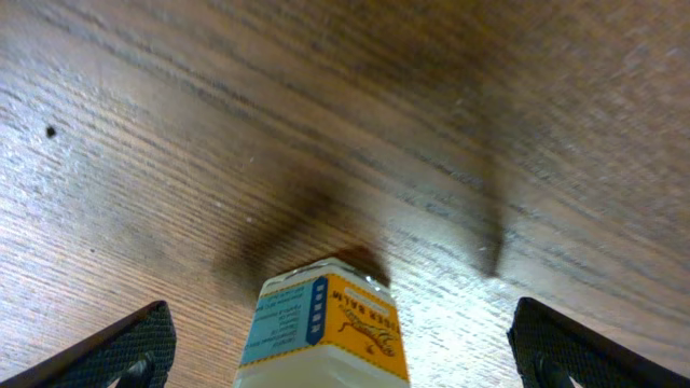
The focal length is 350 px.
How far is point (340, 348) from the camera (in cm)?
7.2
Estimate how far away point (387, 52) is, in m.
0.076
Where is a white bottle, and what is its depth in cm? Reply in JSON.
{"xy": [325, 341], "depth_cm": 7.3}
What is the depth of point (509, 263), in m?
0.102
